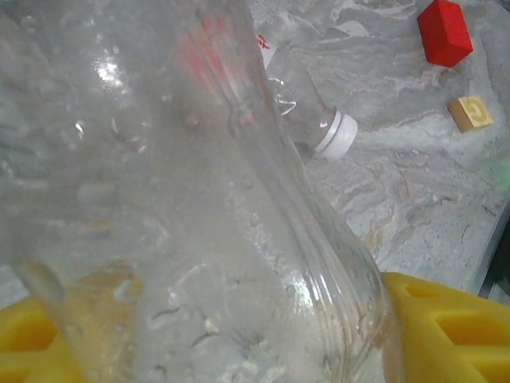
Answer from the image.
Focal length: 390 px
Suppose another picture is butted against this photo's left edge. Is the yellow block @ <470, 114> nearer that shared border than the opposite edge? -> no
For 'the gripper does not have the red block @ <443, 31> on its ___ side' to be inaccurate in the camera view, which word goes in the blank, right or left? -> right
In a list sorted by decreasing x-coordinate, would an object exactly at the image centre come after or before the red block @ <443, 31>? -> after
